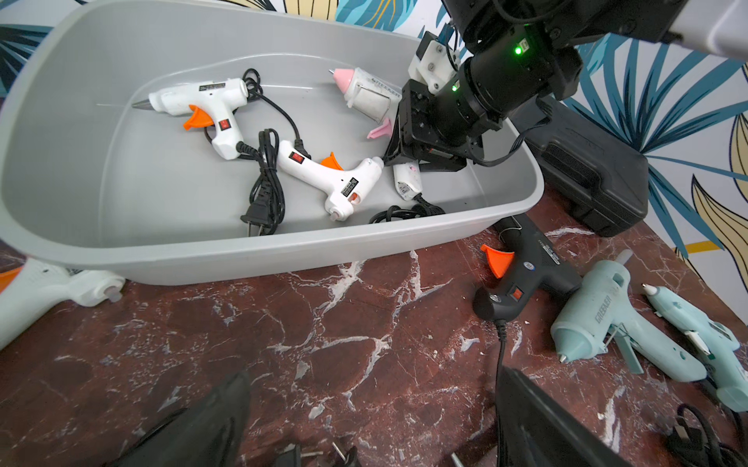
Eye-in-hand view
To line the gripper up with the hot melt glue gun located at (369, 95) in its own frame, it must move 3.2 inches up.
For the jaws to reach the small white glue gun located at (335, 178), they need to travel 1.7 inches left, 0.1 inches up and 9.1 inches forward.
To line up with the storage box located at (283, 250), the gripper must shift left.
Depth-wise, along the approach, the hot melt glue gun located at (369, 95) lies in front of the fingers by 12.9 inches.
